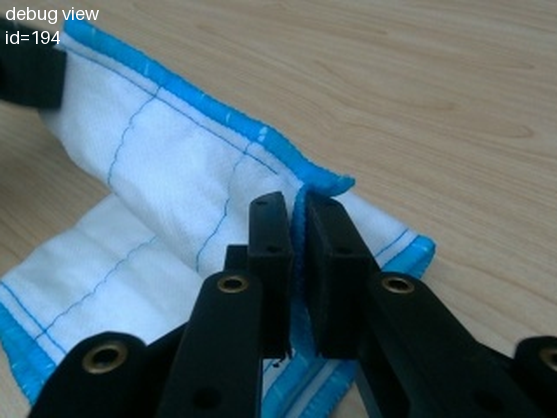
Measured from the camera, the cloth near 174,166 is 10.9 centimeters away.
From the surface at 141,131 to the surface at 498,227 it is 15.7 centimeters.
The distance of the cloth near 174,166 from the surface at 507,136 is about 18.6 centimeters.
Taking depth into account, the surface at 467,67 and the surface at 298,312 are 23.1 centimeters apart.
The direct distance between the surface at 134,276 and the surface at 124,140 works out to 6.6 centimeters.
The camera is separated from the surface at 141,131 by 11.6 centimeters.
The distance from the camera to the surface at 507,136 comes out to 21.1 centimeters.
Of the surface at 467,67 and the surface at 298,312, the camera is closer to the surface at 298,312.
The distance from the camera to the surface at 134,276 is 15.8 centimeters.
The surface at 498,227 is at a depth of 17.6 centimeters.
